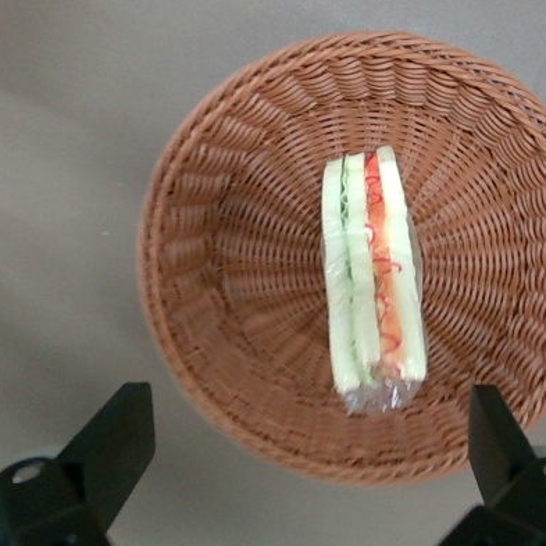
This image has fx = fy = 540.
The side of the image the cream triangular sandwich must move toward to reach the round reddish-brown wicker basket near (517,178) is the right.
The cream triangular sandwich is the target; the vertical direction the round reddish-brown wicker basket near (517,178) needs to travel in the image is down.
